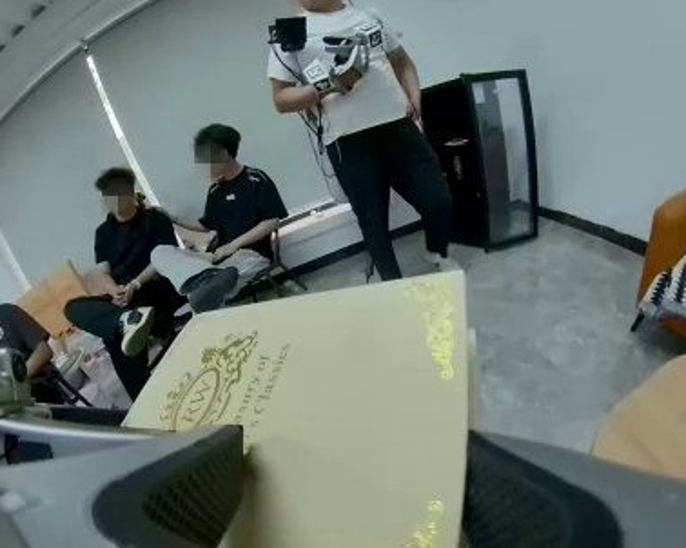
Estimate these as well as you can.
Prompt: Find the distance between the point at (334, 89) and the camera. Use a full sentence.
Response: Measured from the camera, the point at (334, 89) is 2.8 ft away.

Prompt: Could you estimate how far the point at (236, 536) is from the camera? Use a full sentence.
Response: Along the camera's viewing axis, the point at (236, 536) is 0.2 ft out.

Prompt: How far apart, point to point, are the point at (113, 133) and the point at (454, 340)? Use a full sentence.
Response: The point at (113, 133) and the point at (454, 340) sit about 9.1 ft from each other.

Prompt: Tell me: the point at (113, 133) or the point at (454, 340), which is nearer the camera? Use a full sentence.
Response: Out of the point at (113, 133) and the point at (454, 340), closest to the camera is the point at (454, 340).

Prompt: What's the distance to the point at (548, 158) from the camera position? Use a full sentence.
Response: From the viewpoint of this photo, the point at (548, 158) is 5.0 ft away.

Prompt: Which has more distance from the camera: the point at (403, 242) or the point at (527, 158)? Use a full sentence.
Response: Of the point at (527, 158) and the point at (403, 242), the one farther from the camera is the point at (403, 242).

